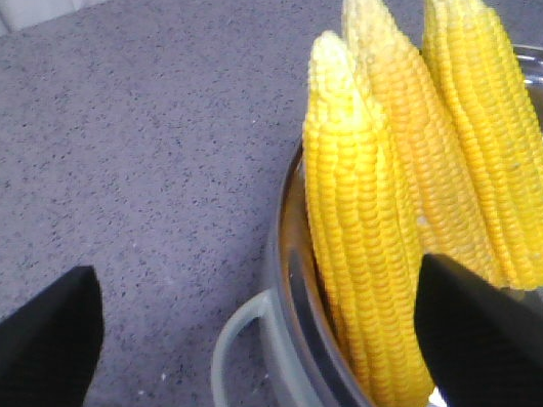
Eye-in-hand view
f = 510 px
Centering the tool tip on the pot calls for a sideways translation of 26 millimetres right.
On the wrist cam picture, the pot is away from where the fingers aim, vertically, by 83 millimetres down.
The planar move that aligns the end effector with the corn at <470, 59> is 105 millimetres right and 29 millimetres up.
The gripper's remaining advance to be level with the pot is 51 millimetres.
